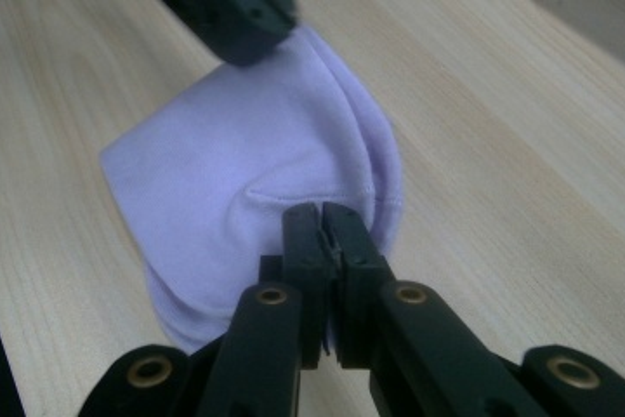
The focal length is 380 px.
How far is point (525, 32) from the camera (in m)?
0.15
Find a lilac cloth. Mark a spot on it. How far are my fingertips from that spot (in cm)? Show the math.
Where the fingertips would meet: pixel (312, 230), depth ≈ 11.2 cm
Lilac cloth: pixel (271, 139), depth ≈ 10.8 cm
Forward = object depth - fingertip depth = 10.8 - 11.2 = -0.4 cm
Right of the fingertips ≈ -1.2 cm
Down from the fingertips ≈ -2.6 cm
Straight-line distance = √(forward² + right² + down²) = √((-0.4)² + (-1.2)² + (-2.6)²) = 2.9 cm
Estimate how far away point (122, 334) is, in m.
0.12
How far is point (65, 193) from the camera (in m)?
0.14
